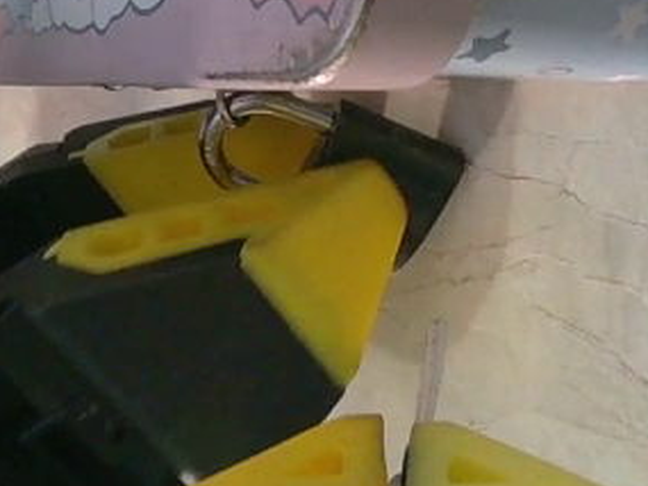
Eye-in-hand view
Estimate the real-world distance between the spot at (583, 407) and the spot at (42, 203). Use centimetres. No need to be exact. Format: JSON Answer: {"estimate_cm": 12}
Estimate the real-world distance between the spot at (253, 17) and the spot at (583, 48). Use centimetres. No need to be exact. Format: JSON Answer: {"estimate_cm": 4}
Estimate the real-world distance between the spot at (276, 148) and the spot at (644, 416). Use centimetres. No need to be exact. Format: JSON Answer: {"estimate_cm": 9}
